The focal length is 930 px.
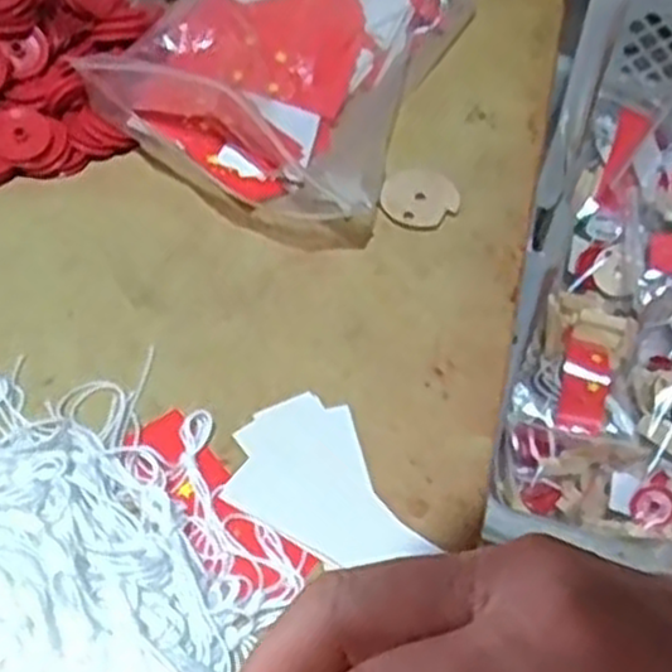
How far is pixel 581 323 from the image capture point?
1.955 ft

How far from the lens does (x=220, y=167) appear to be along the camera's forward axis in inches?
18.34

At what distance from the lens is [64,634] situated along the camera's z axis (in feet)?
0.942

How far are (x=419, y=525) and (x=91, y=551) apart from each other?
12.5 cm

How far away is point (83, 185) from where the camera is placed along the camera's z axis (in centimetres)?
46.4

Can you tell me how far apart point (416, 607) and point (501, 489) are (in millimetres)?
410

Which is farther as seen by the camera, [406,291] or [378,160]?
[378,160]

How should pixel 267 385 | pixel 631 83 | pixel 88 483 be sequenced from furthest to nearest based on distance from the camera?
pixel 631 83
pixel 267 385
pixel 88 483

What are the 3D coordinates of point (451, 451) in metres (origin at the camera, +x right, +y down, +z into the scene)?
(0.048, 0.048, 0.380)

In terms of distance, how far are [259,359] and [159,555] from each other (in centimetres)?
11.2

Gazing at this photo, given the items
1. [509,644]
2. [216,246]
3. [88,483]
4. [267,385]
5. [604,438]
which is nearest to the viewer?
[509,644]

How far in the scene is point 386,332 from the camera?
16.46 inches

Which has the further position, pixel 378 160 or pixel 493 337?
pixel 378 160

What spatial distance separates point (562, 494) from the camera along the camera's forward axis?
59.6 centimetres

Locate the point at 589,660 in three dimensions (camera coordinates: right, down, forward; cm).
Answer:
(5.0, 6.3, 17.6)

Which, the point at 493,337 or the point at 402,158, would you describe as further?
the point at 402,158

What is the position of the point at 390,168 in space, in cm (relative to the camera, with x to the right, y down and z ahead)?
(2.7, -8.4, 47.6)

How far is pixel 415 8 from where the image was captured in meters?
0.525

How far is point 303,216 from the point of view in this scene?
45.6 cm

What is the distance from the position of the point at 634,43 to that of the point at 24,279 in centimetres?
49.7

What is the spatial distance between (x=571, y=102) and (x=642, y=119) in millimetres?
181

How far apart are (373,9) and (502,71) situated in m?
0.078

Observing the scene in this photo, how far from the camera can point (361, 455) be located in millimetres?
379
